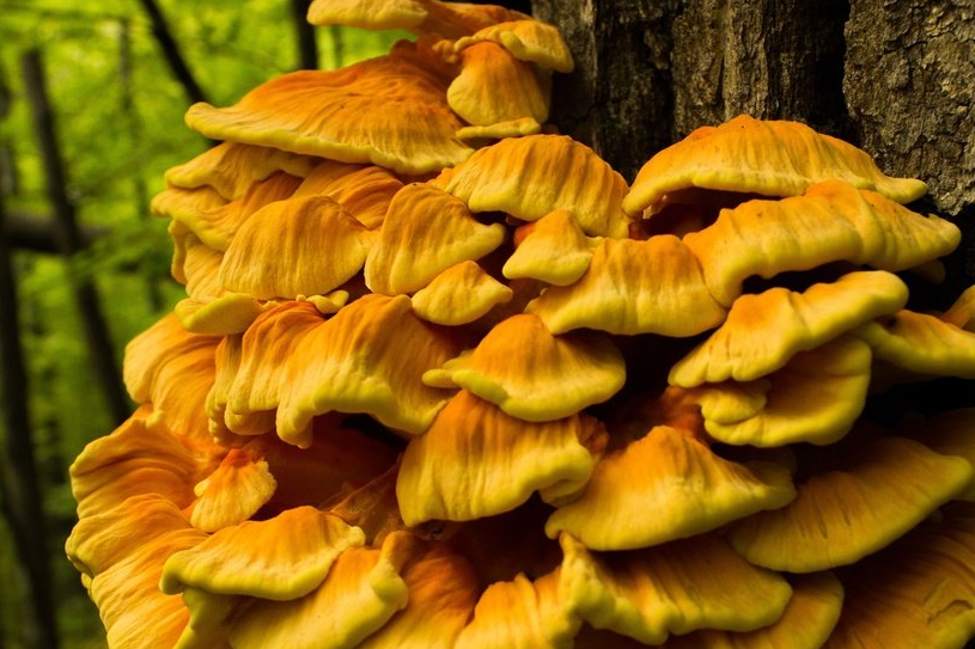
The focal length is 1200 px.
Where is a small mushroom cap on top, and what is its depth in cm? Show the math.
Location: (760, 164)
Endpoints: (638, 171), (920, 181)
Apparent size = sqrt((920 - 638)^2 + (181 - 171)^2) = 282 px
Real size: about 9.9 cm
Depth = focal length * real size / apparent size = 1200 * 9.9 / 282 = 42.1 cm
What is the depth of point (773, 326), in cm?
37.8
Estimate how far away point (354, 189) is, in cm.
46.8
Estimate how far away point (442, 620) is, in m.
0.394
